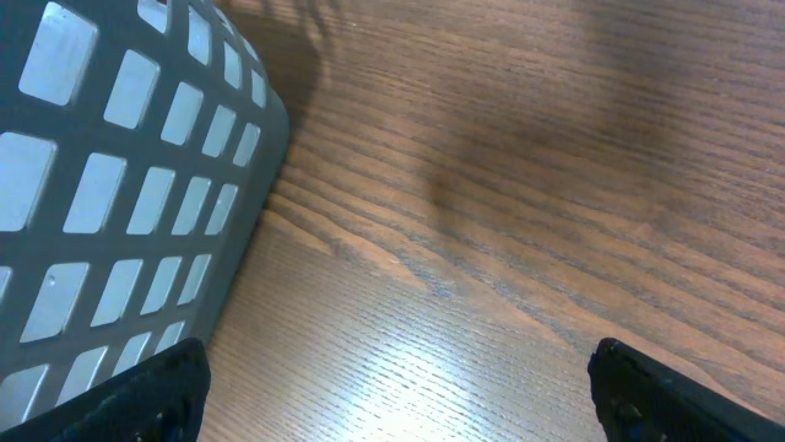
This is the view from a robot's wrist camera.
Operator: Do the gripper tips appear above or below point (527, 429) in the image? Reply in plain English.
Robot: In the image, the gripper tips are above point (527, 429).
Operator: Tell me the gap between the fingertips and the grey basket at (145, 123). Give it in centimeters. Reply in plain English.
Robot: Around 10.4 centimeters to the grey basket.
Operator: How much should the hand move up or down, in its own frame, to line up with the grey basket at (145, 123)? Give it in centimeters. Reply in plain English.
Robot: It's 4.6 centimeters up in the gripper's frame.
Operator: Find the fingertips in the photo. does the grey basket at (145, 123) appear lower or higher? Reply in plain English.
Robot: In the photo, the grey basket at (145, 123) appears higher than the fingertips.
